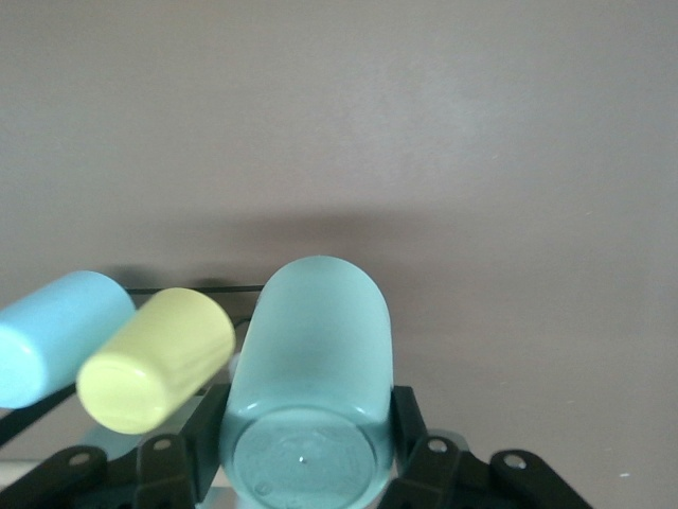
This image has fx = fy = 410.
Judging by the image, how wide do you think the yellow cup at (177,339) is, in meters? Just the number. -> 0.061
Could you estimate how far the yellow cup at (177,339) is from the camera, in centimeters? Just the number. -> 26.1
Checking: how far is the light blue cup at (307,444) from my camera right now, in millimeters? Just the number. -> 122
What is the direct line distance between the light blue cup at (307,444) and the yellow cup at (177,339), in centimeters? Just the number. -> 16.8
